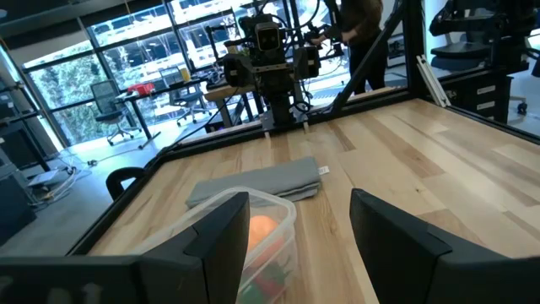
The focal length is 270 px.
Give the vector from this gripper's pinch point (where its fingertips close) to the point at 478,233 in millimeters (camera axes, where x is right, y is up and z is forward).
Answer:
(213, -66, 183)

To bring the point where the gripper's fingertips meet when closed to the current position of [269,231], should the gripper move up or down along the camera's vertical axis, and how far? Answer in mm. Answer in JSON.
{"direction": "down", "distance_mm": 58}

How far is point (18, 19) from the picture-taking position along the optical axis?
3758 mm

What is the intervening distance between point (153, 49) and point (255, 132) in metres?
3.822

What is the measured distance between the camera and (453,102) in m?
0.718

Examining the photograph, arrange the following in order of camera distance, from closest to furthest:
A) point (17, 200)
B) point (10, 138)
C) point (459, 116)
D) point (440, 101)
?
1. point (459, 116)
2. point (440, 101)
3. point (17, 200)
4. point (10, 138)

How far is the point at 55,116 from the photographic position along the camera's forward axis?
166.00 inches

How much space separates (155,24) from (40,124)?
2.226 m

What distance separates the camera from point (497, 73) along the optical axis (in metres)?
0.691

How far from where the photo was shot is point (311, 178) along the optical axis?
463 millimetres

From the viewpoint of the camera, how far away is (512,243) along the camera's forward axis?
271 mm

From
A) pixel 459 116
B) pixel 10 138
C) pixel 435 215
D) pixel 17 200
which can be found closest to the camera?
pixel 435 215

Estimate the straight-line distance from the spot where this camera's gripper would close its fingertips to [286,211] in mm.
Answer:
175

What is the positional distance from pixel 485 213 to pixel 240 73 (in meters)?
0.449

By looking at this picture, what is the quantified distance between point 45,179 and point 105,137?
1.202 metres

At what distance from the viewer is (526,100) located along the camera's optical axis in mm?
2440

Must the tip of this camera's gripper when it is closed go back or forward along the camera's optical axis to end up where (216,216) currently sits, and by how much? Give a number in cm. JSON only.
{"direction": "back", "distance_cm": 2.9}

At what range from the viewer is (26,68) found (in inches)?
156.93

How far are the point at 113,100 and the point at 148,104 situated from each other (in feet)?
1.657

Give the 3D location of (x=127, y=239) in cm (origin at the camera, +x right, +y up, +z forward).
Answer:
(-24.9, -14.4, 46.6)

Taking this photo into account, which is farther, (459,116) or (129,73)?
(129,73)

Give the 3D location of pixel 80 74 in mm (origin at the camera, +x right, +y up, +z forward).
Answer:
(-2860, 1194, 4026)

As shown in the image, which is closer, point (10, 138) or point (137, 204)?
point (137, 204)

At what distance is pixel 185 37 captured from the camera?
376.9 cm

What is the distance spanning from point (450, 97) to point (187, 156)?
2.409 ft

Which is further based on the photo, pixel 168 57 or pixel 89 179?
pixel 168 57

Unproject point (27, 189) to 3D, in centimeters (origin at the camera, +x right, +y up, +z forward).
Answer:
(-261.4, -36.7, 288.2)
